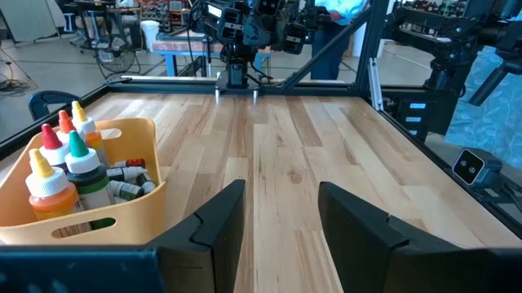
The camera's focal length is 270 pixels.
Report the distance the tray located at 139,206 lies ahead of the fingertips along the gripper's heading. I need it in centimetres. Answer in a sentence. The approach-axis offset between the TCP and the tray located at 139,206 is 11.1 cm.
Relative to my fingertips, how far to the side is the food coloring bottles located at 82,168 in centimetres? Answer in a sentence. Compared with the fingertips, the food coloring bottles located at 82,168 sits off to the side by 18.8 cm to the left.
Work out how much the end effector should move sideways and vertically to point at the tray located at 139,206. I need it in centimetres. Answer in a sentence. In the plane perpendicular to the gripper's axis, the tool must move to align with the tray located at 139,206 by 12.3 cm to the left and 7.5 cm down.
